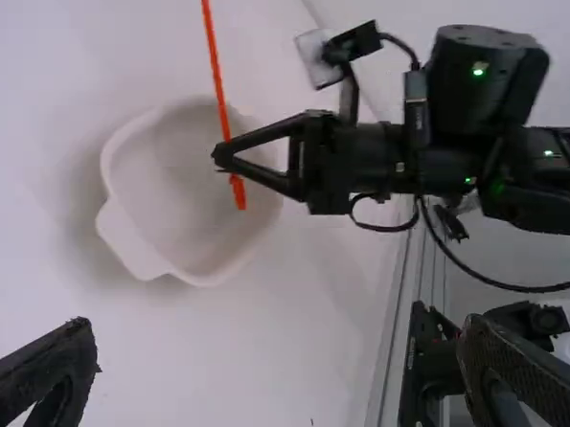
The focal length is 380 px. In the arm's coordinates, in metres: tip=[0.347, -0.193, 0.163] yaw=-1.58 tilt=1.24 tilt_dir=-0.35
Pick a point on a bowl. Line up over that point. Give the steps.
Bowl: pixel (139, 244)
Where the gripper would land: (34, 413)
Error right in the picture ≈ 0.018 m
Error up in the picture ≈ 0.098 m
Picture right, in the arm's axes = (cos(yaw), sin(yaw)) = (cos(-1.58), sin(-1.58)) = (-0.009, -1.000)
Picture up, in the arm's axes = (-sin(yaw), cos(yaw)) = (1.000, -0.009)
Move = error right × picture right + error up × picture up = 0.018 × (-0.009, -1.000) + 0.098 × (1.000, -0.009) = (0.098, -0.019) m
New position = tip + move = (0.347, -0.193) + (0.098, -0.019) = (0.445, -0.212) m
Length of the move = √(0.098² + (-0.019)²) = 0.100 m
Lined up before the move (within 0.02 m)? 0.100 ≥ 0.02, so no
